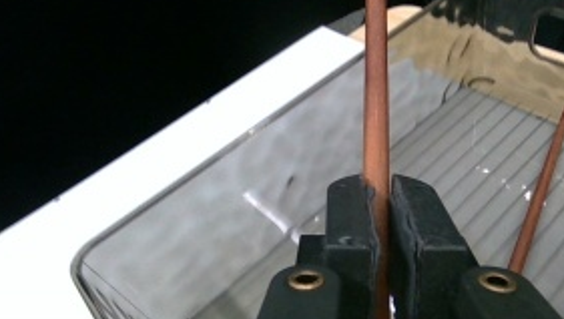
What's the depth of point (x=416, y=45) in this frame?
Options: 152 mm | 238 mm
238 mm
What's the depth of point (x=506, y=145) in this frame?
Options: 243 mm | 127 mm | 881 mm | 463 mm
243 mm
What's the depth of point (x=506, y=253) in this frame?
Options: 661 mm | 198 mm | 362 mm
198 mm
What's the depth of point (x=199, y=189) in this frame?
Options: 189 mm | 334 mm
189 mm
What's the depth of point (x=304, y=21) in this frame?
Options: 321 mm | 1199 mm | 498 mm | 773 mm
498 mm
What's the depth of point (x=462, y=179) in this frame?
Options: 437 mm | 126 mm | 234 mm | 814 mm
234 mm
